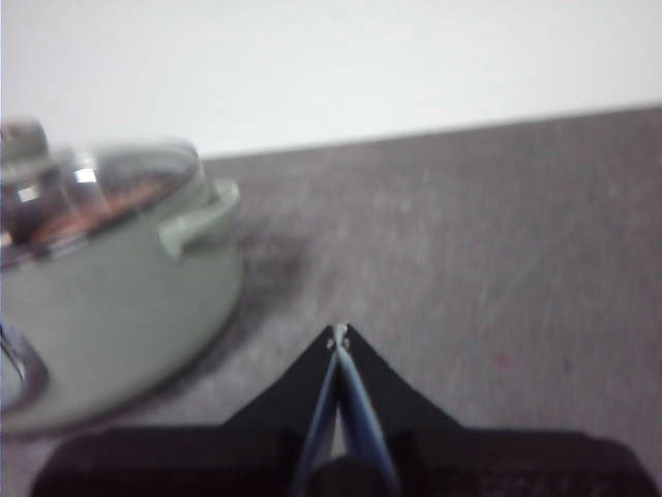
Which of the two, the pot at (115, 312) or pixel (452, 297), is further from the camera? Pixel (452, 297).
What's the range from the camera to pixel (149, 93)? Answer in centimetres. 84.9cm.
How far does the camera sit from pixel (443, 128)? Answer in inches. 29.7in.
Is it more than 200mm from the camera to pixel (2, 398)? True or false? True.
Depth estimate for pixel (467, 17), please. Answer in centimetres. 67.4cm.
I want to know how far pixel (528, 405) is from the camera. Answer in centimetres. 27.2cm.
